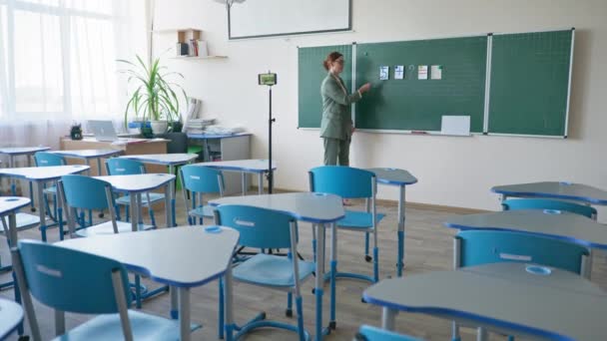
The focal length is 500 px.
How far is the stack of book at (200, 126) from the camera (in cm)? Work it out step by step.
Edge pixels: (185, 124), (215, 123)
True size: about 41.6 cm
Size in pixels = sqrt((215 - 185)^2 + (124 - 123)^2) = 30 px
Depth = focal length * true size / size in pixels = 500 * 41.6 / 30 = 693.3 cm
